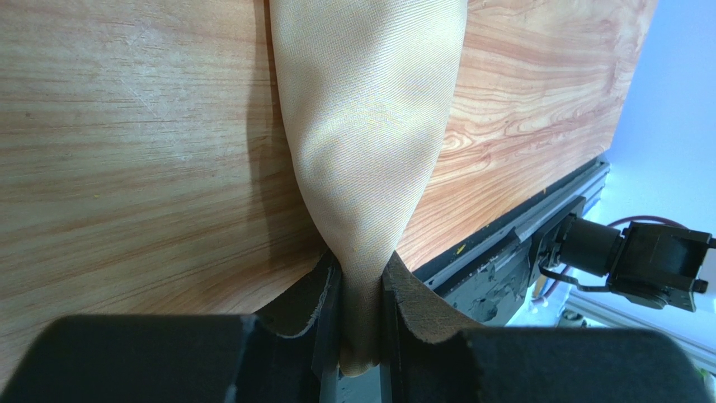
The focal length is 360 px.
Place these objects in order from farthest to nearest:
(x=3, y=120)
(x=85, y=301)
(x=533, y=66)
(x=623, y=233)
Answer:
1. (x=623, y=233)
2. (x=533, y=66)
3. (x=85, y=301)
4. (x=3, y=120)

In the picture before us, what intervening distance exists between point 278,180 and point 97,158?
0.05m

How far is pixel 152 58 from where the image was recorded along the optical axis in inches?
3.34

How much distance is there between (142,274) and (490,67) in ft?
0.66

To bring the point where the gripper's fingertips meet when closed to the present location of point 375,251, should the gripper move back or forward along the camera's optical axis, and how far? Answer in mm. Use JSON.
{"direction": "back", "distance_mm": 39}

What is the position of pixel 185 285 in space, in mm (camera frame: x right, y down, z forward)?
(-54, 24, 109)

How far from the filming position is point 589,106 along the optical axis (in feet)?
1.38

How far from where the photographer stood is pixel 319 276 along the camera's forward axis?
0.10m

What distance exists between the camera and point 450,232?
0.24 metres

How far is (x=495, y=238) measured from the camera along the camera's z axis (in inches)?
13.12

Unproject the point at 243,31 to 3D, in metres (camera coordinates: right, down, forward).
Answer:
(-0.033, -0.048, 0.099)

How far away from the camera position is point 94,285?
9.0 centimetres

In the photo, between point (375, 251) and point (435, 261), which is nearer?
point (375, 251)

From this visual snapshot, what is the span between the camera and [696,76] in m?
0.56

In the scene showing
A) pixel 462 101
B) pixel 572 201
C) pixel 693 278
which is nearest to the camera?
pixel 462 101

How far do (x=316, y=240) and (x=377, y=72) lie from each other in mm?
72

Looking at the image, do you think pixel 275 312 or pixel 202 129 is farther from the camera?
pixel 202 129

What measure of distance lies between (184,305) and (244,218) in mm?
32

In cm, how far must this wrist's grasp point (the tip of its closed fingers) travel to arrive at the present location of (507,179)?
18.5

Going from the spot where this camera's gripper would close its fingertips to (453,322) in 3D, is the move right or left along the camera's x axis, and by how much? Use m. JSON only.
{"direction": "right", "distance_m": 0.019}

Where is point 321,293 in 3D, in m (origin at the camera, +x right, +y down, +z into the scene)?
(-0.010, 0.022, 0.089)

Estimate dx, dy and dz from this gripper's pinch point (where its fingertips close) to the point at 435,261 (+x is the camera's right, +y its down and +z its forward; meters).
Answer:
(0.050, 0.019, 0.098)

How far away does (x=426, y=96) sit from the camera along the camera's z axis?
0.370ft

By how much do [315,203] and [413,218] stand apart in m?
0.10

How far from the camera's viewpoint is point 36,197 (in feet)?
0.25

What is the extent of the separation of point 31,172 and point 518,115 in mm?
271

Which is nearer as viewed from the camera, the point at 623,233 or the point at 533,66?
the point at 533,66
